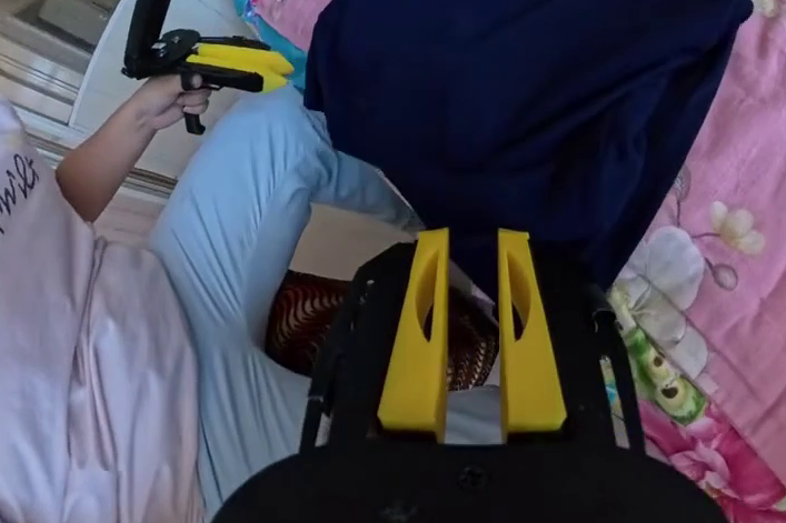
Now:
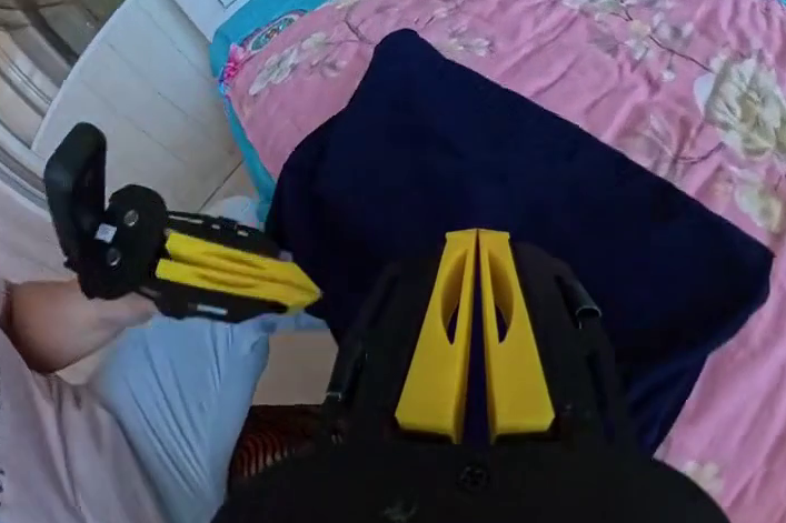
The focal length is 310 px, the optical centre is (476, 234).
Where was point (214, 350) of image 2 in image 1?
[255, 190]
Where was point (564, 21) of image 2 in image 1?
out of view
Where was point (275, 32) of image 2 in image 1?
out of view
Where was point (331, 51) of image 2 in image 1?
out of view
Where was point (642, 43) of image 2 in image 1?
out of view
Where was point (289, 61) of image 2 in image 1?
out of view
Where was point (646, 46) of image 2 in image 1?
out of view
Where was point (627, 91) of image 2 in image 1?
out of view
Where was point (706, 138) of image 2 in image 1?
out of view
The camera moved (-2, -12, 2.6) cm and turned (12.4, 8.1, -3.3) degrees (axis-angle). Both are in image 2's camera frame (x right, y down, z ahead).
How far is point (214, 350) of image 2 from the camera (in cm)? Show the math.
Same point in image 1: (255, 190)
Lens distortion: too large to triangulate
Estimated depth ≈ 24.0 cm
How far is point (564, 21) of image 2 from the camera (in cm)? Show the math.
Same point in image 1: out of view, so can't triangulate
Estimated depth ≈ 31.1 cm
